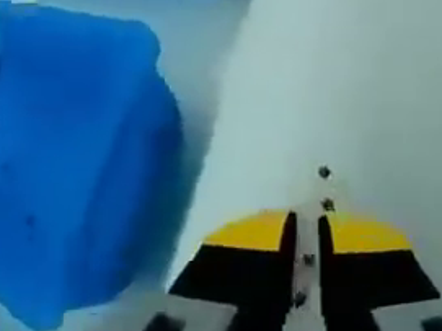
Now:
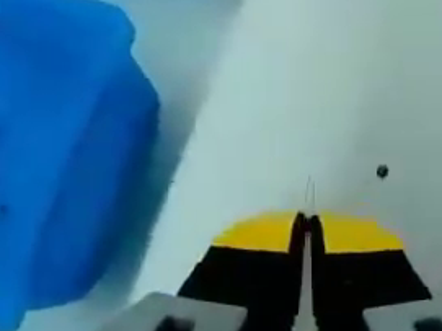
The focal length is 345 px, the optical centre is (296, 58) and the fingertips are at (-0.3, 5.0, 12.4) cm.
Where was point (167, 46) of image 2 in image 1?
[180, 60]
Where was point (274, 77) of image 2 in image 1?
[282, 81]
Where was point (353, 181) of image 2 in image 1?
[361, 171]
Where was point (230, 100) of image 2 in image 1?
[244, 105]
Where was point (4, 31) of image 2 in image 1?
[22, 56]
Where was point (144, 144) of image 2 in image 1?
[168, 152]
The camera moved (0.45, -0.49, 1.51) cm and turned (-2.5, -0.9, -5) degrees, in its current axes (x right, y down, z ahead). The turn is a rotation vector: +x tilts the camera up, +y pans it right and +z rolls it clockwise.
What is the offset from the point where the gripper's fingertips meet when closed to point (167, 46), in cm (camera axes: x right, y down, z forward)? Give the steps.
In image 1: (180, 60)
Lens distortion: small
With the camera's turn undone = (180, 60) rotated by (2.5, 0.9, 5) degrees = (187, 35)
Shift in x = 187 − 167 = 20 px
Pixels from centre = 187 − 296 = -109 px
Depth = (focal length × move right − pixels from centre × move ahead) ÷ shift = (345 × 0.45 − (-109) × 1.51) ÷ 20 = (155.25 − (-164.59)) ÷ 20 = 319.84 ÷ 20 = 16.0 cm
Right of the camera ≈ -6.3 cm
Down from the camera ≈ -0.6 cm
From the fingertips = (right, down, depth) − fingertips = (-6.3, -0.6, 16.0) − (-0.3, 5.0, 12.4) = (-6.0, -5.6, 3.6) cm
Is that point where the fingertips would close? no
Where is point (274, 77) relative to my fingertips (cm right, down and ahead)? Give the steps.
In image 1: (282, 81)
Lens distortion: small
With the camera's turn undone = (282, 81) rotated by (2.5, 0.9, 5) degrees = (286, 65)
Shift in x = 286 − 274 = 12 px
Pixels from centre = 286 − 296 = -10 px
Depth = (focal length × move right − pixels from centre × move ahead) ÷ shift = (345 × 0.45 − (-10) × 1.51) ÷ 12 = (155.25 − (-15.1)) ÷ 12 = 170.35 ÷ 12 = 14.2 cm
Right of the camera = (x − centre x) × depth ÷ focal length = (274 − 296) × 14.2 ÷ 345 = -0.9 cm
Down from the camera = (y − centre y) × depth ÷ focal length = (77 − 58) × 14.2 ÷ 345 = 0.8 cm
From the fingertips = (right, down, depth) − fingertips = (-0.9, 0.8, 14.2) − (-0.3, 5.0, 12.4) = (-0.6, -4.2, 1.8) cm
Is that point where the fingertips would close? no
